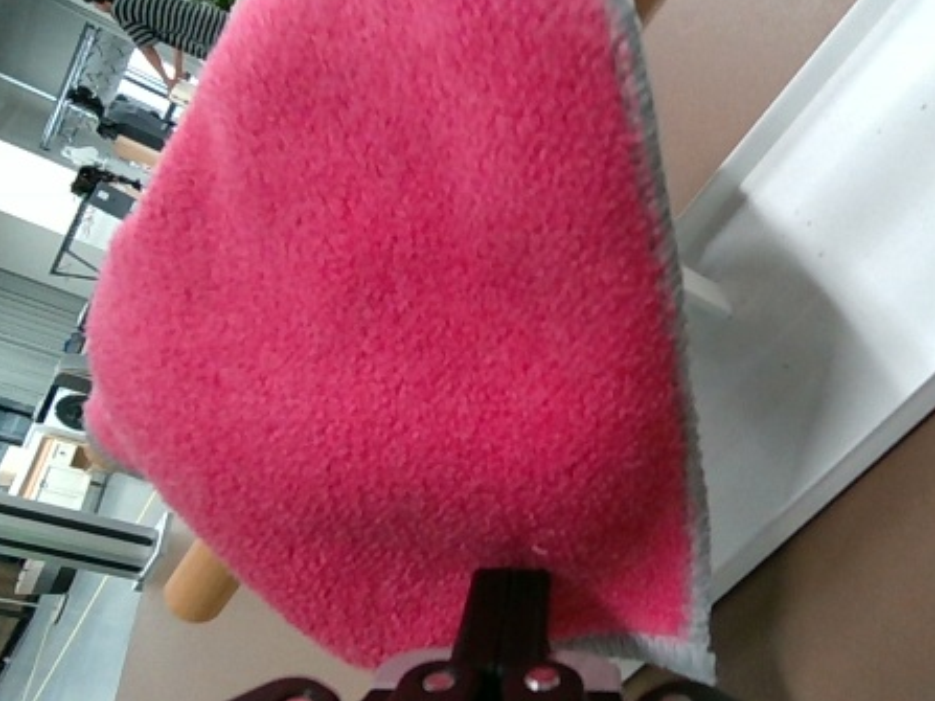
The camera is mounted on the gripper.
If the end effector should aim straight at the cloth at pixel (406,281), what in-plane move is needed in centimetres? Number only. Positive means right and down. (-1.7, -6.9)
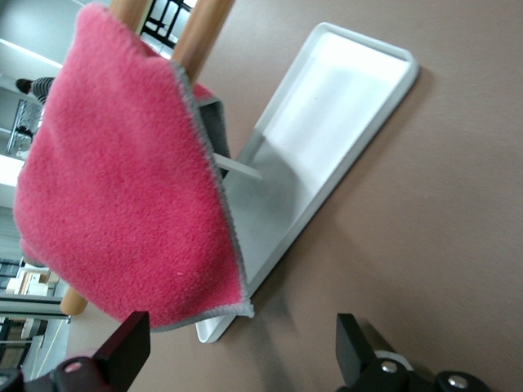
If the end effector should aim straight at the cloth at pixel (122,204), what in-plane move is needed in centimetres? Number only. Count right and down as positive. (-6.1, -6.0)
